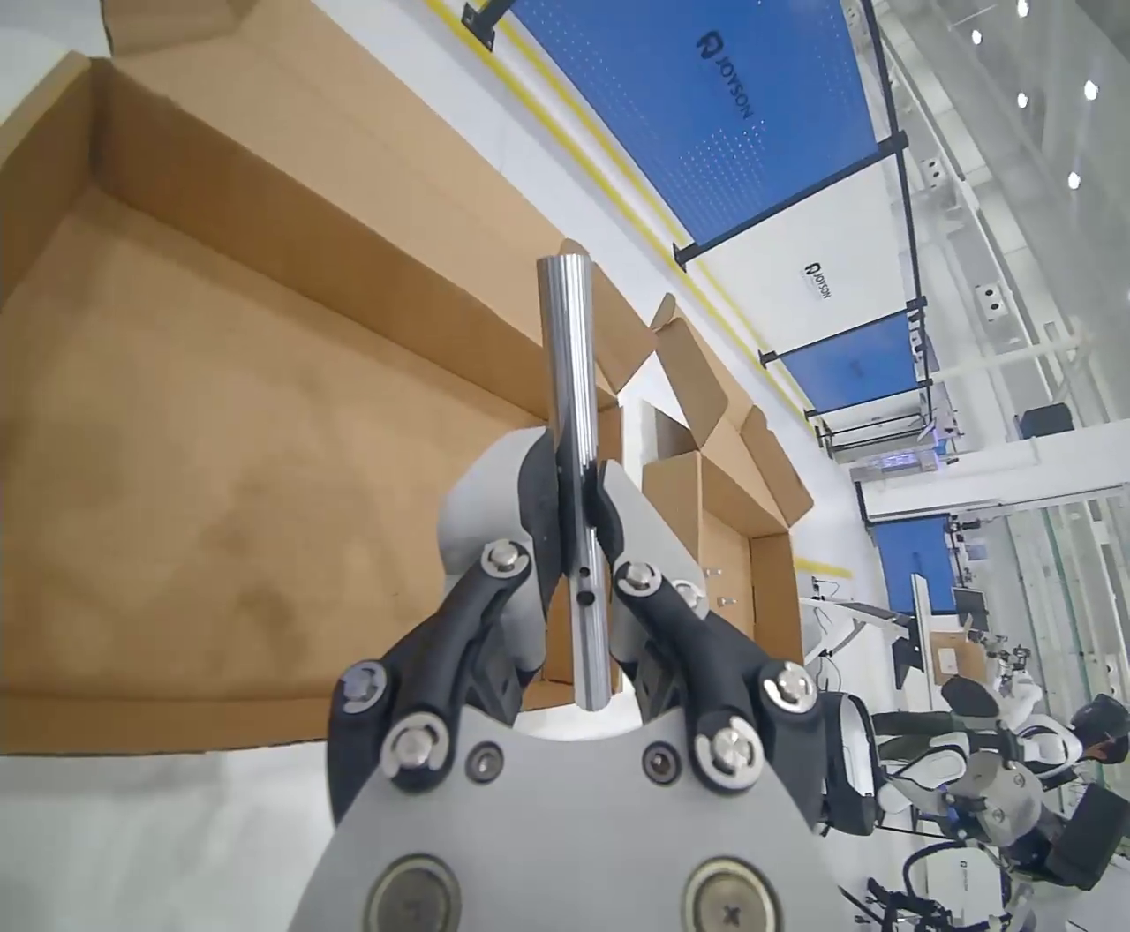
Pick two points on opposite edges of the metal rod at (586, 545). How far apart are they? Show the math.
Physical size: about 14.3 cm
Endpoints: (563, 253), (599, 709)
Size in the image = sqrt((599 - 563)^2 + (709 - 253)^2) = 457 px
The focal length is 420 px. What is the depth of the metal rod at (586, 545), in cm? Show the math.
Depth = focal length * physical size / size in the image = 420 * 14.3 / 457 = 13.1 cm
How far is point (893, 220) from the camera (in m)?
2.349
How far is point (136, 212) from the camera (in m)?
0.179
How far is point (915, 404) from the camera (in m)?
4.252
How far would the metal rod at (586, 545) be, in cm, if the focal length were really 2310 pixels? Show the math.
Depth = focal length * physical size / size in the image = 2310 * 14.3 / 457 = 72.3 cm
